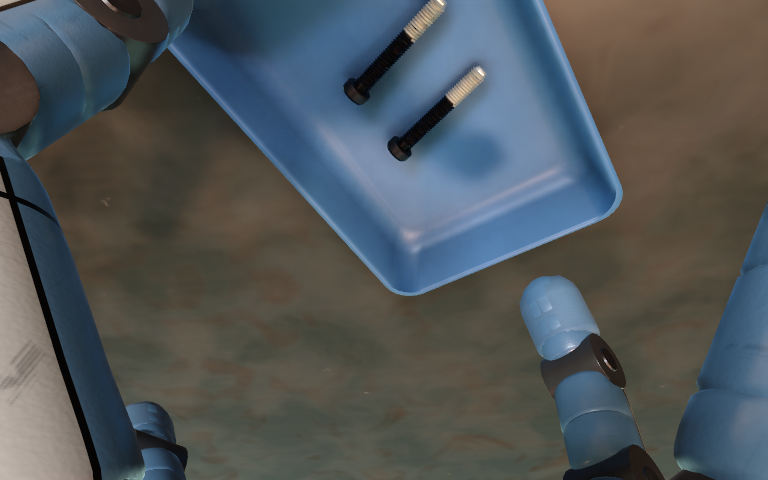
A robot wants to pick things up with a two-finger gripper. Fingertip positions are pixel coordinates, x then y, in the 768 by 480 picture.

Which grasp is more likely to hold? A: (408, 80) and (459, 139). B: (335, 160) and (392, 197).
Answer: A

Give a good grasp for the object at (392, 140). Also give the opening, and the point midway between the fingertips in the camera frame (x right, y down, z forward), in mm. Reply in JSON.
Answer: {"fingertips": [[407, 85], [463, 130]], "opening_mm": 28, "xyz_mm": [19, -48, 205]}

